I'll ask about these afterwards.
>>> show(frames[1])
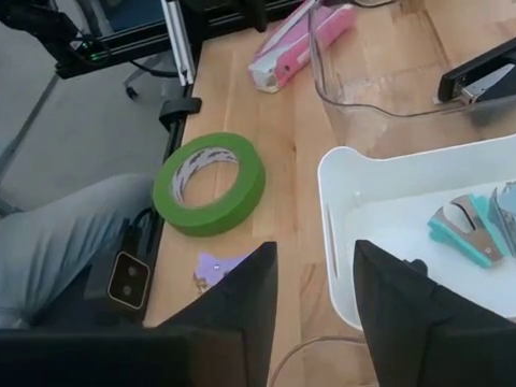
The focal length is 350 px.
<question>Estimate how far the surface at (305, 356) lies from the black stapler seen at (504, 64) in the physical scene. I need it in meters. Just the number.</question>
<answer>0.33</answer>
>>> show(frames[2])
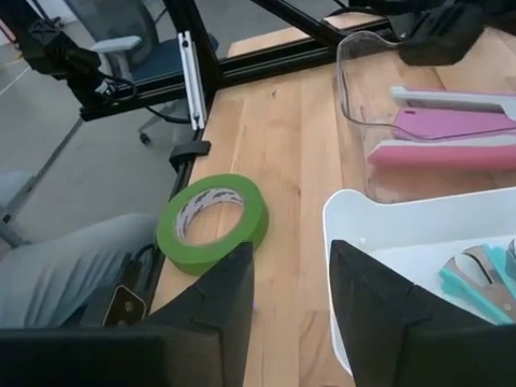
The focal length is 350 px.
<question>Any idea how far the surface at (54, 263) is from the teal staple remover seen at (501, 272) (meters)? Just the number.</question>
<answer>0.75</answer>
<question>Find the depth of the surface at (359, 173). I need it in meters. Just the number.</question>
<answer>0.38</answer>
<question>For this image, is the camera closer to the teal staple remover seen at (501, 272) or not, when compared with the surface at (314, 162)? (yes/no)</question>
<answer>yes</answer>
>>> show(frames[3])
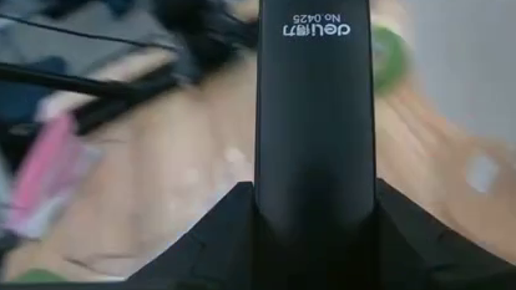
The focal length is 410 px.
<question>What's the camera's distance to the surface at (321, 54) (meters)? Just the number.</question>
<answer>0.10</answer>
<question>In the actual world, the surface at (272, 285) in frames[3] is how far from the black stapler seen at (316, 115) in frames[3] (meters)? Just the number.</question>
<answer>0.04</answer>
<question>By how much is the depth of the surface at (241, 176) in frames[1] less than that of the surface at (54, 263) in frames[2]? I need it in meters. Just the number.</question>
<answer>0.35</answer>
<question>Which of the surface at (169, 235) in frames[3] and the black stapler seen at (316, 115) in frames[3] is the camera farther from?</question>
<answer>surface at (169, 235) in frames[3]</answer>
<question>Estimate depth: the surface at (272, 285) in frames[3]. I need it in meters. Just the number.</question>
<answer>0.09</answer>
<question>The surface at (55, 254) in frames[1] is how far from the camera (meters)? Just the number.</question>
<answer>0.70</answer>
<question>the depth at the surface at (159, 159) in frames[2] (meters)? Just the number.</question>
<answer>2.09</answer>
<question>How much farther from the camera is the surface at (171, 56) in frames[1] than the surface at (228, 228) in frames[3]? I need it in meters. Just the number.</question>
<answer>0.52</answer>
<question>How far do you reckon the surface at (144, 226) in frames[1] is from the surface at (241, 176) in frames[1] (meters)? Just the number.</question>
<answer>0.12</answer>
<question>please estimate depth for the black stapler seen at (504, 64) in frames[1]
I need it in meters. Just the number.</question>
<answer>0.32</answer>
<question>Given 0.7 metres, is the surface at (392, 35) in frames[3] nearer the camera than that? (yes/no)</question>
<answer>yes</answer>
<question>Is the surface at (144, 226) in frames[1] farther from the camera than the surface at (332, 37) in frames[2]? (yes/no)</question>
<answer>no</answer>
